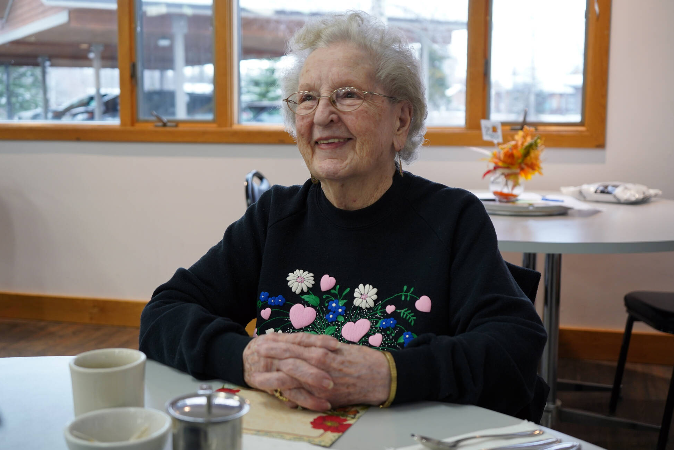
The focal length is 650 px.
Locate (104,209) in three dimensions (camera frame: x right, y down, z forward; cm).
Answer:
(-142, -9, 396)

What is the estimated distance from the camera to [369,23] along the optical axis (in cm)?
137

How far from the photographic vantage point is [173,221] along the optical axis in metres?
3.87

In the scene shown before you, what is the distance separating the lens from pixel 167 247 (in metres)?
3.89

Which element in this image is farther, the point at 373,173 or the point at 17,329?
the point at 17,329

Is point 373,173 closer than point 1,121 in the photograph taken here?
Yes

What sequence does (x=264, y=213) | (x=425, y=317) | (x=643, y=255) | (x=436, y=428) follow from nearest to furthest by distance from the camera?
(x=436, y=428) → (x=425, y=317) → (x=264, y=213) → (x=643, y=255)

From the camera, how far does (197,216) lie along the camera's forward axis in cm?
383

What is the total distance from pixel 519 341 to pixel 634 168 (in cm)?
258

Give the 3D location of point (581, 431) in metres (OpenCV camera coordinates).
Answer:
(0.96, 0.81, 2.55)

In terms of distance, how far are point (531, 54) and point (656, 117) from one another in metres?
0.70

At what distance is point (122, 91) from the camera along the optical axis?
12.8 ft

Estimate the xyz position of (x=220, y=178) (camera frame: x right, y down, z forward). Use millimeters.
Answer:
(-676, -271, 3766)

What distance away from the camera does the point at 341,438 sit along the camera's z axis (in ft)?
2.61

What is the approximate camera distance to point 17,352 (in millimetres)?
3419

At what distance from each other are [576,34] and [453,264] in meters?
2.64

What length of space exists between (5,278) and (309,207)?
137 inches

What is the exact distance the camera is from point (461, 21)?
3.51 metres

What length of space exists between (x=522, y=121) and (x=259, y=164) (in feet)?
4.77

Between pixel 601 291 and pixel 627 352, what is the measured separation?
41 cm

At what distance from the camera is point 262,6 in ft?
12.5

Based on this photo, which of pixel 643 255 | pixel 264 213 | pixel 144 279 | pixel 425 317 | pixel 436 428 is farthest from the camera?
pixel 144 279
